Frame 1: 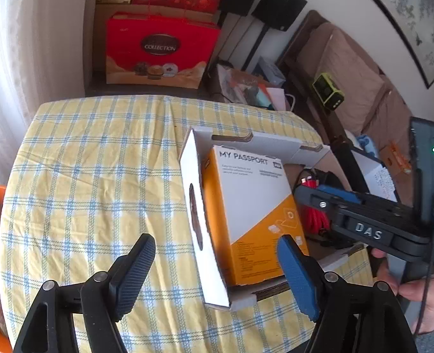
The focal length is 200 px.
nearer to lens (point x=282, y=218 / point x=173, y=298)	Point x=173, y=298
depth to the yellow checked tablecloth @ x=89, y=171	8 inches
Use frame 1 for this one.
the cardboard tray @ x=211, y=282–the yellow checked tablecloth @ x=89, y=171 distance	7 inches
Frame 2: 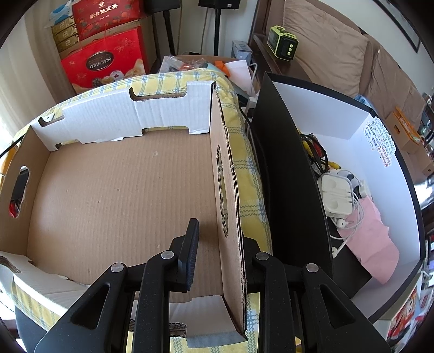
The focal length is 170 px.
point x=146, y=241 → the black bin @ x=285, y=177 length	6 inches
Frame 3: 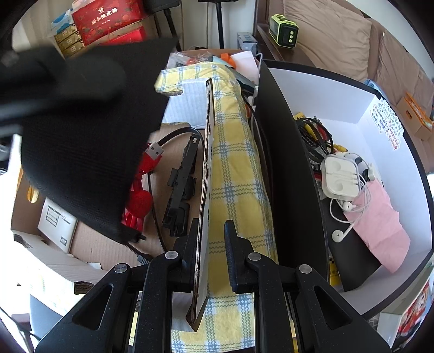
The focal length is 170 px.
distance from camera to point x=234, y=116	7 inches
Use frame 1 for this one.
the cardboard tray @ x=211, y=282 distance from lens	6 inches
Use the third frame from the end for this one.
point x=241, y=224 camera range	7 inches
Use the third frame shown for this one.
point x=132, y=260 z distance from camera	5 inches
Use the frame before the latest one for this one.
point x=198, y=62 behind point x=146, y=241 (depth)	16 inches
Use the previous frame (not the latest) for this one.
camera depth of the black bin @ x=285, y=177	6 inches
